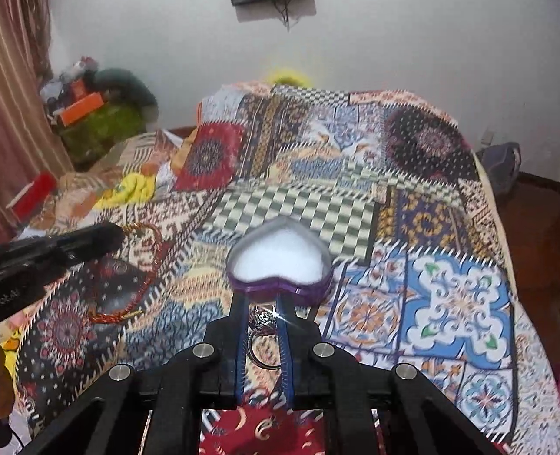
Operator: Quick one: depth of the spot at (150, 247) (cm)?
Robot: 33.3 centimeters
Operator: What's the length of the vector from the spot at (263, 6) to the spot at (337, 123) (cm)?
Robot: 94.6 centimeters
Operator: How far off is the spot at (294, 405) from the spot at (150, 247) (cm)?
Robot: 32.3 centimeters
